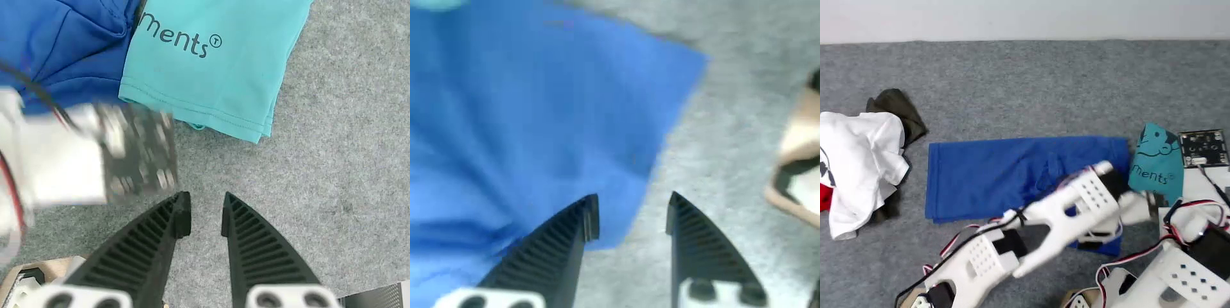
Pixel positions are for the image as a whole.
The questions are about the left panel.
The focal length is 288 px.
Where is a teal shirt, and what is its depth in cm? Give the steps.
Pixel: (218, 57)
Edges: (138, 27), (284, 74)
Span in pixels = sqrt((284 - 138)**2 + (74 - 27)**2) = 153 px
Physical span ~ 13.3 cm
Depth = focal length * physical span / span in pixels = 288 * 13.3 / 153 = 25.0 cm
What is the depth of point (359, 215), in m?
0.33
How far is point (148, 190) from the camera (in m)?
0.14
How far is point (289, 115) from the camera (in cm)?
29.9
